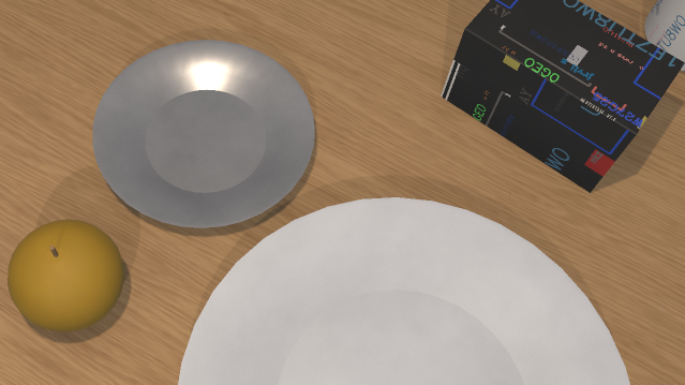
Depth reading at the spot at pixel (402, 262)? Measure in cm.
50.3cm

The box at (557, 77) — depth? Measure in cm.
49.7cm

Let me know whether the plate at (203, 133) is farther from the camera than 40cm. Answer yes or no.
yes

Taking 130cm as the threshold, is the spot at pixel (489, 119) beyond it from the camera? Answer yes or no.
no

